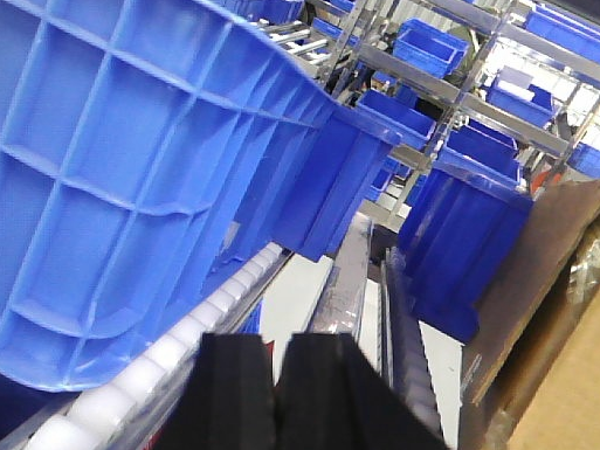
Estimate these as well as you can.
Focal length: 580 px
Depth estimate for the tilted blue plastic crate at (x=101, y=167), please. Tell me briefly. Answer: Close to 20.4 centimeters.
Is it point (x=232, y=115) or point (x=468, y=395) that's farther from the camera? Tell me briefly. Answer: Point (x=468, y=395), by depth.
I want to know how far point (x=62, y=206) is from the camera. Tell me briefly. Answer: I'd estimate 20.6 centimeters.
What's the distance from my viewpoint to point (x=105, y=199)? Tell me briefly. Answer: 20.3 centimeters from the camera.
Depth reading at point (x=77, y=88)? Tell me briefly. Answer: Somewhere near 19.7 centimeters.
